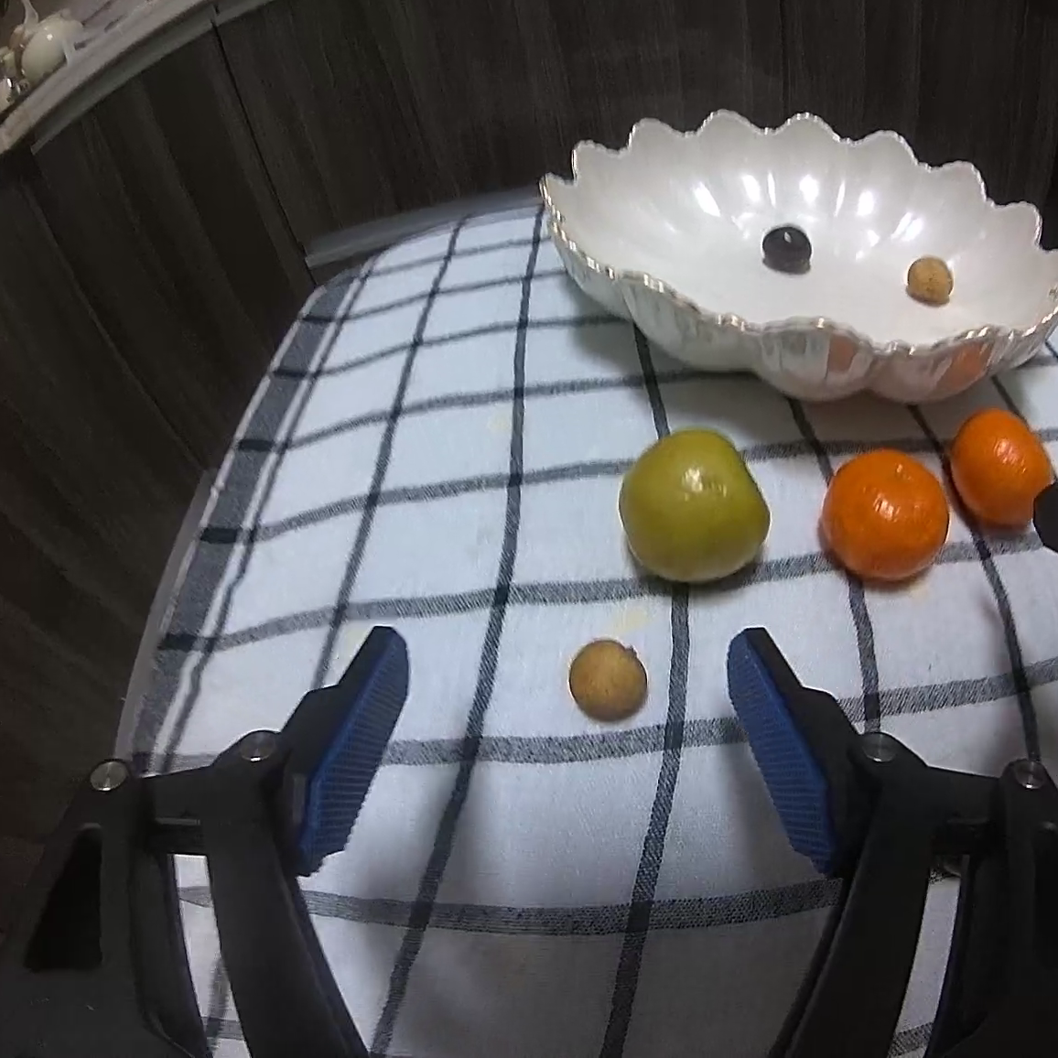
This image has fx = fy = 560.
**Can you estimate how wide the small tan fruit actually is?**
0.9 inches

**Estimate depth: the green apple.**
6.2 inches

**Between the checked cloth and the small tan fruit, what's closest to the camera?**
the small tan fruit

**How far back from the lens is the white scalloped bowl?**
6.9 inches

